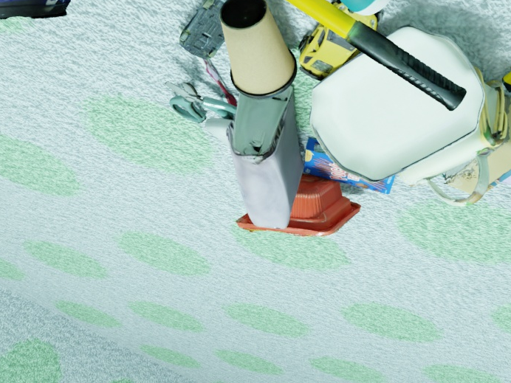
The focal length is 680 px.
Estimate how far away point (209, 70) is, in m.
1.016
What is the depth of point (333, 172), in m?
1.140
